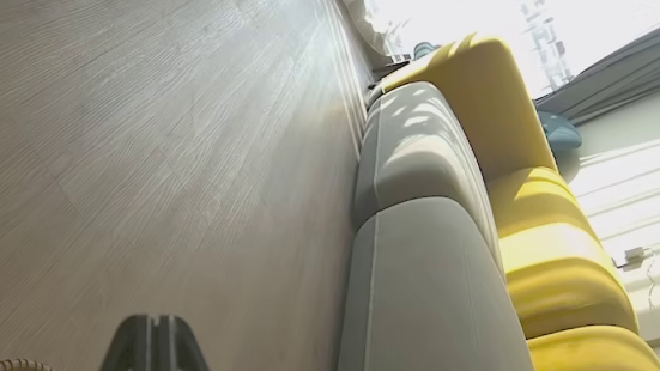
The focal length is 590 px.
Camera-to-point (205, 97) range in m? Just the number. 1.34
Depth reading at point (415, 369) in m? Just the number. 1.19
What is the distance between point (639, 202) and point (622, 122), measured point to point in m? Just the number. 0.92
Which is at less depth: point (639, 202) or point (425, 114)? point (425, 114)
Point (622, 122) vs point (346, 115): is the first one farther from the camera? yes
Measure how far point (205, 97) and point (425, 114) are from each other. In m, please. Just the number. 1.35
distance from camera to point (115, 0) in m? Just the number. 1.13
